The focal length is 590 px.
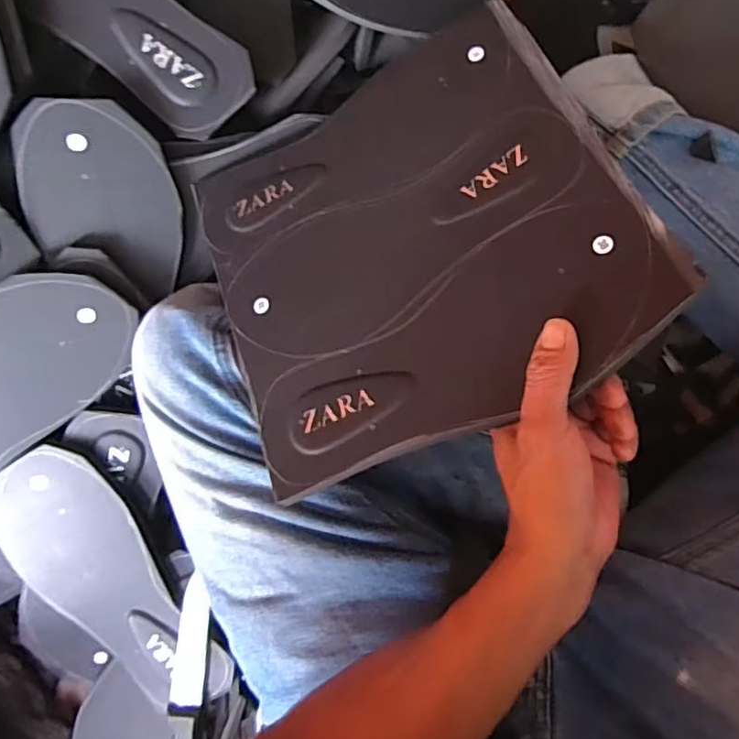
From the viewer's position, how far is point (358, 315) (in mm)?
362

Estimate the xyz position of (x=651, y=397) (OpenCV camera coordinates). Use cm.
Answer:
(23.9, 2.2, 47.2)

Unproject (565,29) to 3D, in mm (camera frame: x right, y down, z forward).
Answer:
(156, -271, 422)

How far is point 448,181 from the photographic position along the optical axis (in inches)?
13.98

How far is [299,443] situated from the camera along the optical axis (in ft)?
1.172

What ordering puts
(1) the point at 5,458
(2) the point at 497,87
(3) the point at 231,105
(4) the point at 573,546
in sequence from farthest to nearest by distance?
(1) the point at 5,458
(3) the point at 231,105
(2) the point at 497,87
(4) the point at 573,546

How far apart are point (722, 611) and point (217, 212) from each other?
42.6cm

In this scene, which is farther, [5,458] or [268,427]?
[5,458]

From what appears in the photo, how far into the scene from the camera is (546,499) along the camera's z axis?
27.9 cm

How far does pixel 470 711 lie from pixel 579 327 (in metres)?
0.192

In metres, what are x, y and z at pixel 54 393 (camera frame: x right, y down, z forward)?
(-0.228, 0.013, 0.472)

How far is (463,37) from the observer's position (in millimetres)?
379

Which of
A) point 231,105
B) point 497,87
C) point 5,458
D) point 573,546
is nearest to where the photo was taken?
point 573,546

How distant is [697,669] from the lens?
36.0 cm

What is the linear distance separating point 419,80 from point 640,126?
6.35 inches

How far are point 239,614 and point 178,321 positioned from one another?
0.655 ft

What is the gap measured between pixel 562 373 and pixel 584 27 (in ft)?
1.016

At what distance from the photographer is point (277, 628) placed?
1.376 ft

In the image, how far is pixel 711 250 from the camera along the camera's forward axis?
364 millimetres

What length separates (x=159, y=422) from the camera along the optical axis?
0.417 metres

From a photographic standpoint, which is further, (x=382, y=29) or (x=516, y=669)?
(x=382, y=29)

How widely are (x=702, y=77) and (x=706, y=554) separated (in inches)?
13.95

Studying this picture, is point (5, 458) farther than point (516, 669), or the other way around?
point (5, 458)
